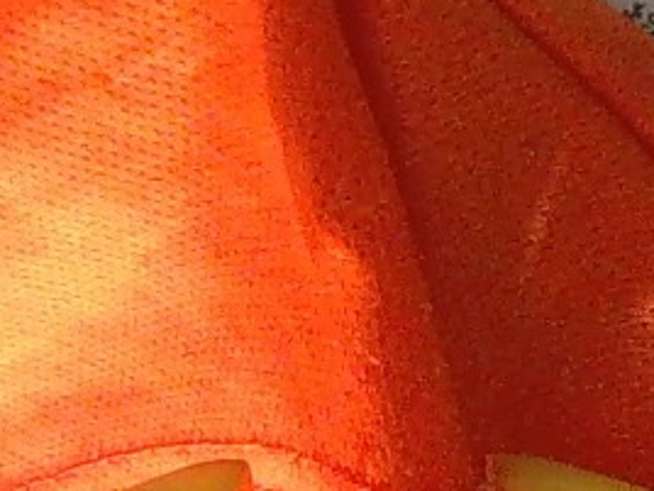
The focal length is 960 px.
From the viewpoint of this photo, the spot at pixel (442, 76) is 3.6 inches away.
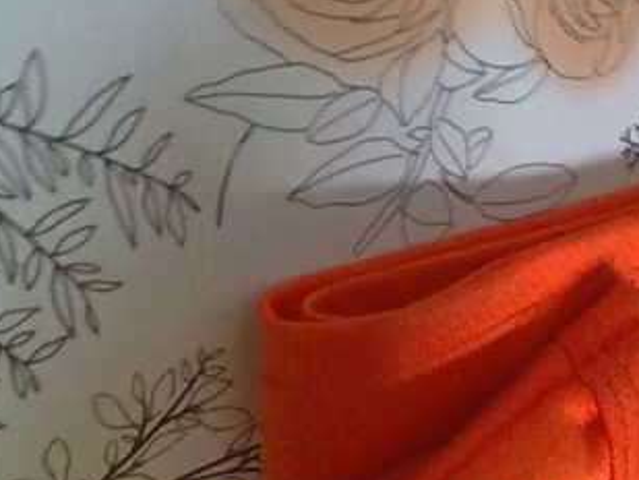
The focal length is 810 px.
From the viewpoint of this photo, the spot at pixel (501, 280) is 3.9 inches away.
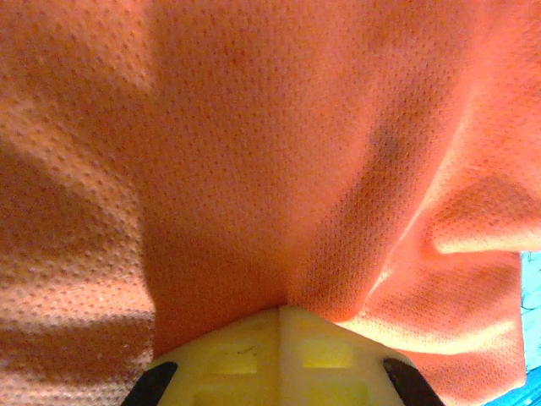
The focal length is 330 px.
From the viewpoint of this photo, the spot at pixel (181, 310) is 3.0 inches away.
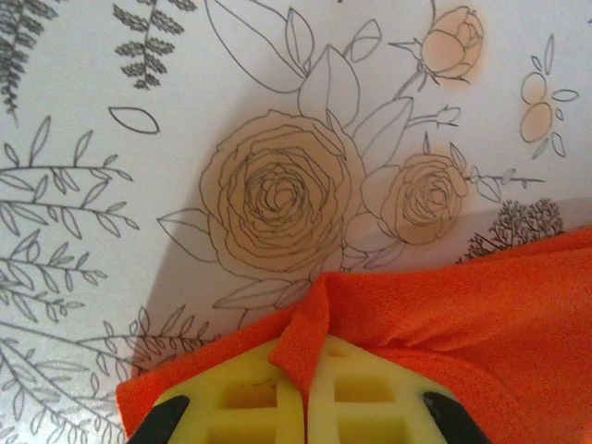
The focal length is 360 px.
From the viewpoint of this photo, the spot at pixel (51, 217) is 2.8 inches away.
